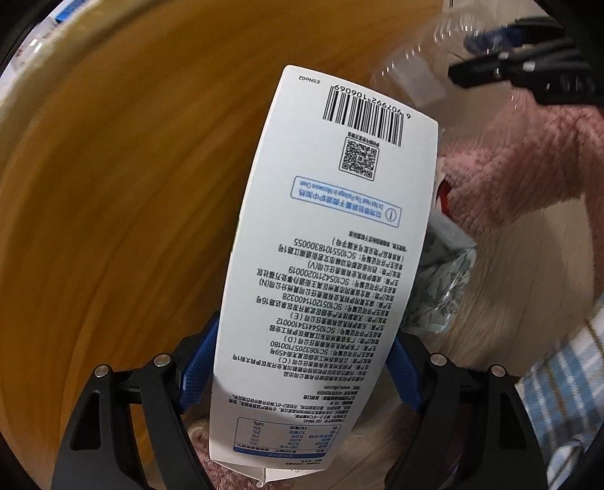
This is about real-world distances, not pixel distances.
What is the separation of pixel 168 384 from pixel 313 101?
114mm

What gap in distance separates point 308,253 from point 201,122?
104mm

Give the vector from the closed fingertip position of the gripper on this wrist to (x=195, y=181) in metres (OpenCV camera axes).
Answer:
(-0.065, -0.080, 0.001)

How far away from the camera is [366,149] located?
0.077 metres

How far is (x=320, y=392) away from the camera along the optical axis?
0.283 feet

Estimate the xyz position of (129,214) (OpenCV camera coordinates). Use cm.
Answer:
(-9.6, -2.2, 10.5)

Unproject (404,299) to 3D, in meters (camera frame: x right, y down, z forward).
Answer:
(0.043, 0.019, 0.088)

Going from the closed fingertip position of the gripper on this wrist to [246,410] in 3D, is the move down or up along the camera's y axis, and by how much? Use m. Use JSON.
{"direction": "down", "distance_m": 0.035}

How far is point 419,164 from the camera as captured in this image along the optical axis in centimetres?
8.1

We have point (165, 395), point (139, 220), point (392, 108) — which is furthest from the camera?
point (139, 220)

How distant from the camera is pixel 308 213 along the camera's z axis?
78 mm

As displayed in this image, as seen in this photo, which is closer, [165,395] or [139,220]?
[165,395]

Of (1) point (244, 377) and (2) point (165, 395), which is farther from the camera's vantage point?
(1) point (244, 377)

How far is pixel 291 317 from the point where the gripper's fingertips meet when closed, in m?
0.052

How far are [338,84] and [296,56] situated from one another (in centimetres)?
10.5

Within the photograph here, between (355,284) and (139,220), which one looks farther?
(139,220)

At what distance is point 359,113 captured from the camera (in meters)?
0.075

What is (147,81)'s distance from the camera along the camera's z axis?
0.070m

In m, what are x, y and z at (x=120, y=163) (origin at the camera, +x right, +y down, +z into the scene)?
(-0.090, -0.045, 0.085)

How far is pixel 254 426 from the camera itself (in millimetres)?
85

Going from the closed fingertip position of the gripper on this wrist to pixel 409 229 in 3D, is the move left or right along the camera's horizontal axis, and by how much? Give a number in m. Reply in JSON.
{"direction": "right", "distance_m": 0.043}

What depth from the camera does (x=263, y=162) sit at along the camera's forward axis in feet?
0.243

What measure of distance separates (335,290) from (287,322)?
21 mm

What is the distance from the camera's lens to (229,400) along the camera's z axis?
8.2cm

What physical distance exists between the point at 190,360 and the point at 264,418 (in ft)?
0.144

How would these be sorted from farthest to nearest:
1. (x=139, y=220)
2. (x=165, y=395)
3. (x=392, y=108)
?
(x=139, y=220) > (x=392, y=108) > (x=165, y=395)
